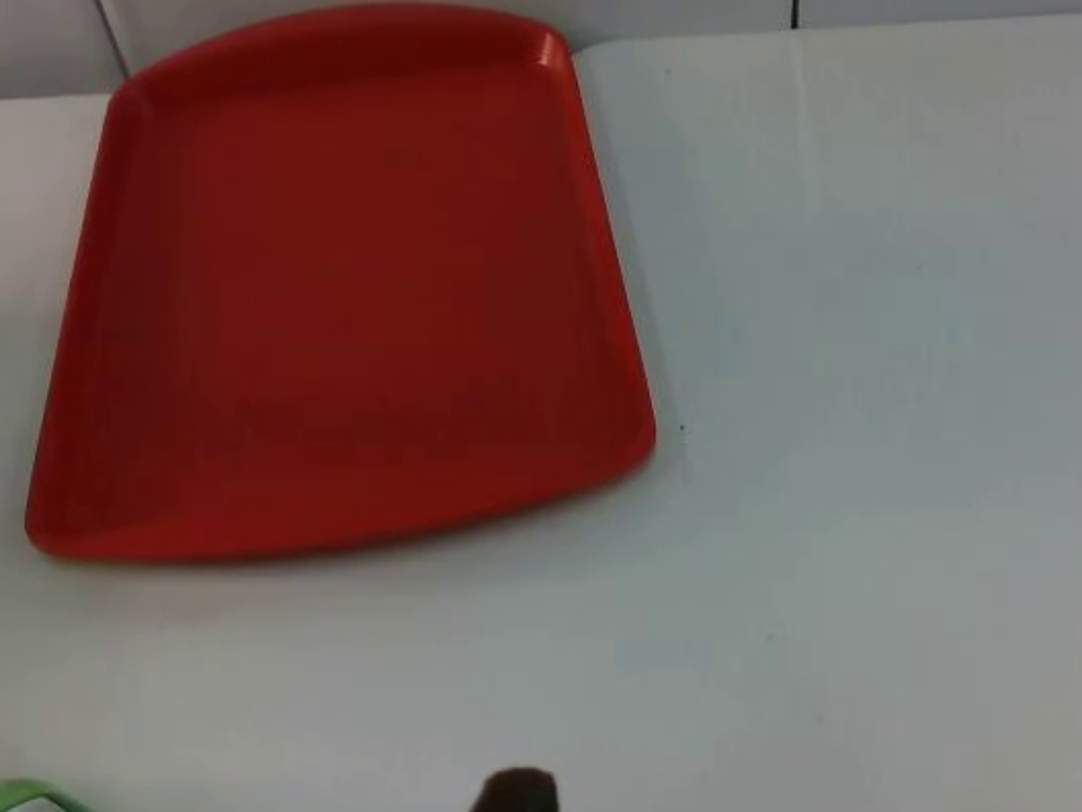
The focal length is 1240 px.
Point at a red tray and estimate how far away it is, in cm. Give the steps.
Location: (349, 327)
Edges: (61, 326), (608, 229)
Size in pixels = √((608 − 61)² + (326 − 229)²) = 556 px
True size ≈ 25.6 cm
Distance = focal length × true size ÷ size in pixels = 1240 × 25.6 ÷ 556 = 57.1 cm
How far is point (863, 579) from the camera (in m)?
0.471
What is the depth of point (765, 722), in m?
0.435
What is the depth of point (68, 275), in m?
0.621
